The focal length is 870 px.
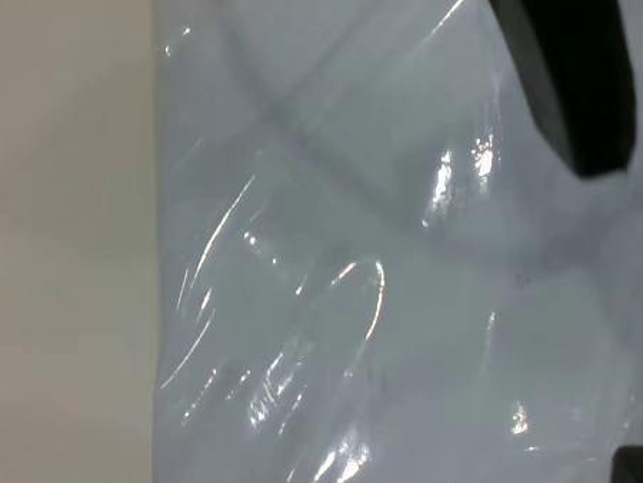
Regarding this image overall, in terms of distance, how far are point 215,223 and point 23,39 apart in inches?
4.70

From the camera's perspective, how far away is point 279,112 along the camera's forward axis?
289mm

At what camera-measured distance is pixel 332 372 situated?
0.834ft

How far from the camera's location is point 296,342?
262mm

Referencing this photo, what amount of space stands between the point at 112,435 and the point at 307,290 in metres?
0.08

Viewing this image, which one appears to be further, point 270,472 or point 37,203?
point 37,203

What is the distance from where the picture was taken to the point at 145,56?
0.32 meters

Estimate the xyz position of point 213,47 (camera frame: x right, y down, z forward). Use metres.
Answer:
(-0.037, -0.067, 0.307)

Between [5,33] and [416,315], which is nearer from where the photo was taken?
[416,315]

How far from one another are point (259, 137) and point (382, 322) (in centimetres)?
7.8

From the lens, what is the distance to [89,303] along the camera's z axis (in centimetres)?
29.2

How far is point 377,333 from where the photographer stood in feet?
0.83

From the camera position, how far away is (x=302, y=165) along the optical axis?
0.28 metres

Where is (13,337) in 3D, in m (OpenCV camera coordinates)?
(-0.104, 0.033, 0.299)

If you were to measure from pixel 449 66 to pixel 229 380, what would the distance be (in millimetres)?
119

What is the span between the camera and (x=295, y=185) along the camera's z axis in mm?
278

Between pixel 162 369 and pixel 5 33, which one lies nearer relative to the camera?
pixel 162 369

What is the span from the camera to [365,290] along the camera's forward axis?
258 millimetres

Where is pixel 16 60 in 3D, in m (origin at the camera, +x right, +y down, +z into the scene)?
(-0.115, -0.068, 0.338)

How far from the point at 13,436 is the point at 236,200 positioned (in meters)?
0.11
